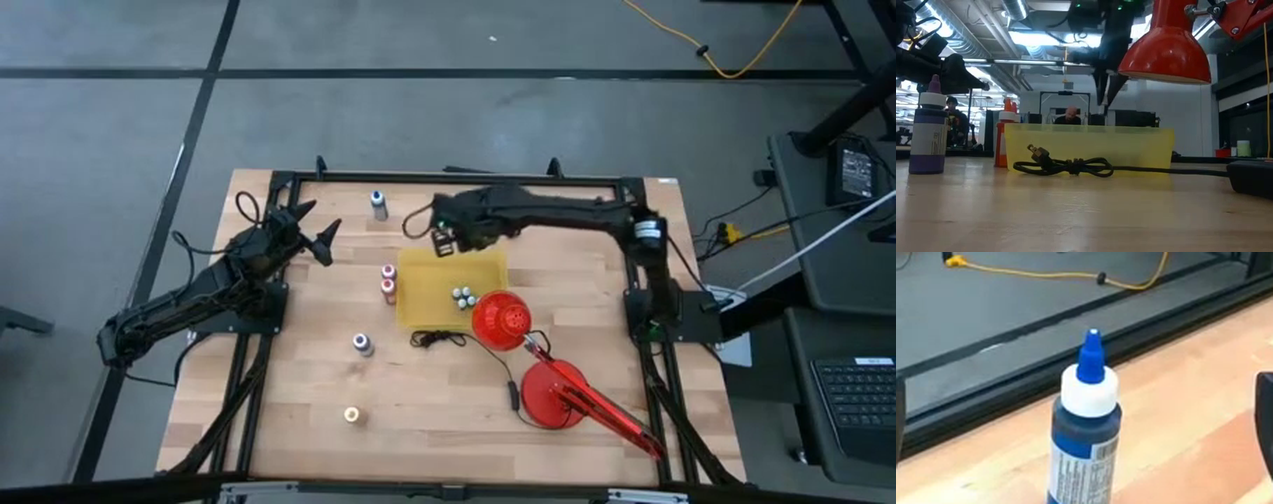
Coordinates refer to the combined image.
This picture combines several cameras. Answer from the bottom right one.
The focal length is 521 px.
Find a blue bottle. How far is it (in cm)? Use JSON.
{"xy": [1082, 448], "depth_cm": 25.0}
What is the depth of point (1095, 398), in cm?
24.3
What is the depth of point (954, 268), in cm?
265.0
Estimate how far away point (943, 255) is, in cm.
276.9
